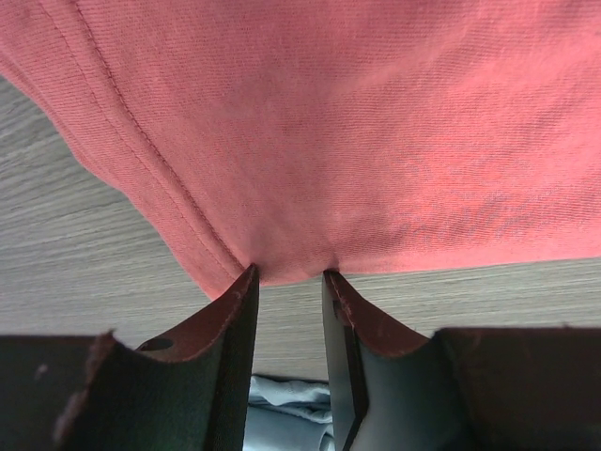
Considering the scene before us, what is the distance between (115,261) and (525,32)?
16.7cm

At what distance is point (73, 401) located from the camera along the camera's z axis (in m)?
0.030

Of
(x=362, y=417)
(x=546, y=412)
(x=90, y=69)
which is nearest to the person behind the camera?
(x=546, y=412)

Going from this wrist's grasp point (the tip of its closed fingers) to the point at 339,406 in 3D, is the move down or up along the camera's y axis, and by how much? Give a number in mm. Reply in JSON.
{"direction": "down", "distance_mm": 26}

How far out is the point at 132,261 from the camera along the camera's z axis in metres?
0.163

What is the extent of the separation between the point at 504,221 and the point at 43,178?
150 mm

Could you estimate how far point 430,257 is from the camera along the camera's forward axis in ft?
0.397

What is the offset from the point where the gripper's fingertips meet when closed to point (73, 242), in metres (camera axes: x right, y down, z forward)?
(-0.095, -0.012, 0.009)

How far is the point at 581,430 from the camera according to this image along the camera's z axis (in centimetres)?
2.9

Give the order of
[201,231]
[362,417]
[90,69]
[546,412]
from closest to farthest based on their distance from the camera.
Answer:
1. [546,412]
2. [362,417]
3. [90,69]
4. [201,231]

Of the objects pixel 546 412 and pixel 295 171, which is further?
pixel 295 171

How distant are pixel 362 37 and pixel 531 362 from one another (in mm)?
65

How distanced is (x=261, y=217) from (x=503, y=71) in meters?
0.077

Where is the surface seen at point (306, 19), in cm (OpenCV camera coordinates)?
(0.1, -4.2, 7.3)

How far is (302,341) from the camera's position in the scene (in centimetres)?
20.4

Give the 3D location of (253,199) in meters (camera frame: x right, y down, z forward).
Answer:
(-0.015, -0.009, 0.115)

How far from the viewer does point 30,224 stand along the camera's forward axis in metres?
0.151

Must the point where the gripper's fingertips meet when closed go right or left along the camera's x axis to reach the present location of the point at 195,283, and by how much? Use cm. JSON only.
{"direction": "left", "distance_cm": 4.6}

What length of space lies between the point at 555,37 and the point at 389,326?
6.7 centimetres

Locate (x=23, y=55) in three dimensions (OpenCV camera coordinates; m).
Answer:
(-0.065, -0.040, 0.085)

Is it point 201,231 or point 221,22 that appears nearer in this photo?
point 221,22

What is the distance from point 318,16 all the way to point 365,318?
0.224 ft

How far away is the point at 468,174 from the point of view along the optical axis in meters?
0.096

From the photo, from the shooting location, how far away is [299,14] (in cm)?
7.3

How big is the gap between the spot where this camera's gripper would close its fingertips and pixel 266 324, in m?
0.058

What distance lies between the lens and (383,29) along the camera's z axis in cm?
7.2

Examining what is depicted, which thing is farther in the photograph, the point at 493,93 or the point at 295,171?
the point at 295,171
